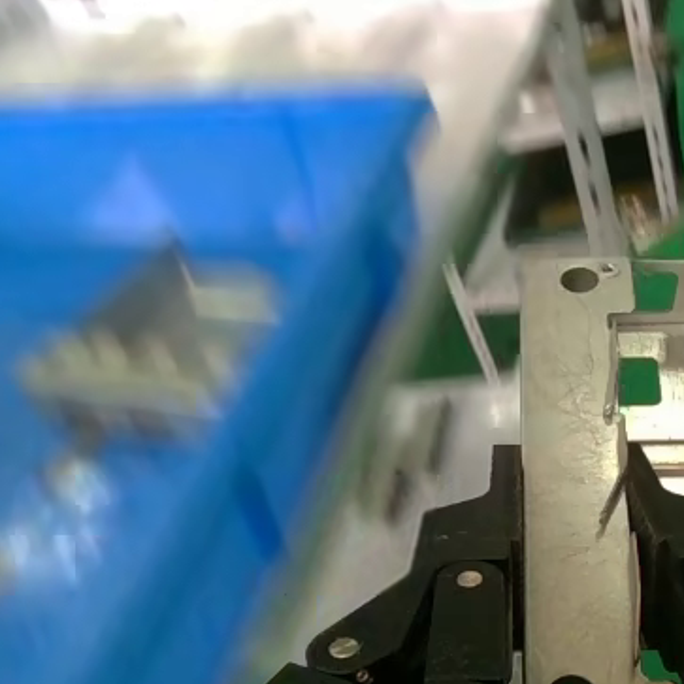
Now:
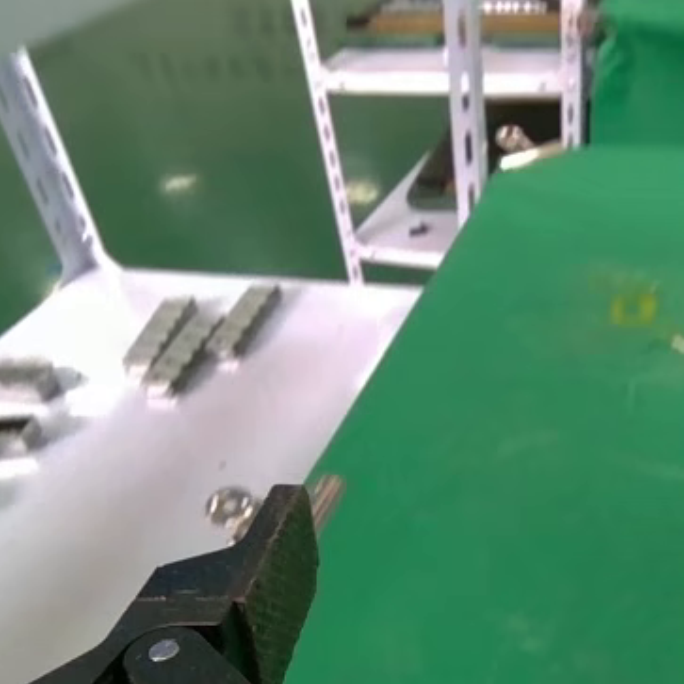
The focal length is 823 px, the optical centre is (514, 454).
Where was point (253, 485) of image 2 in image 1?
hidden
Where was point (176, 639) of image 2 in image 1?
on the gripper
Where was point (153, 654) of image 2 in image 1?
on the gripper
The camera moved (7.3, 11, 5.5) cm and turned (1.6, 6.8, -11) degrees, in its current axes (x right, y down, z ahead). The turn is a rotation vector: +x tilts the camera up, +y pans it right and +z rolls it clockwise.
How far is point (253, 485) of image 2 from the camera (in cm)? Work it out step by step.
In image 1: hidden, so can't triangulate
Estimated depth: about 63.9 cm
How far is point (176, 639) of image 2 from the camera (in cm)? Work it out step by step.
In image 1: it moves with the camera, so can't triangulate
Estimated depth: about 10.9 cm
